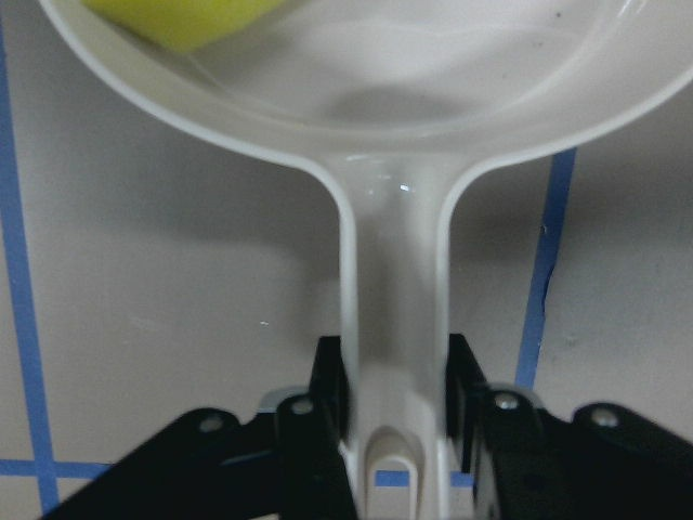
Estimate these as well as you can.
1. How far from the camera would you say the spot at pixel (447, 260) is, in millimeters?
147 mm
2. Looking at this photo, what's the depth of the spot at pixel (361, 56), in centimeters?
18.1 cm
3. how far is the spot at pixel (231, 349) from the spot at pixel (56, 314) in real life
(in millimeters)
82 mm
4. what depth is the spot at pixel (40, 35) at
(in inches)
8.2 in
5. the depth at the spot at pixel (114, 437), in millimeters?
241 mm
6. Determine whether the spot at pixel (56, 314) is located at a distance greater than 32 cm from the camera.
Nope
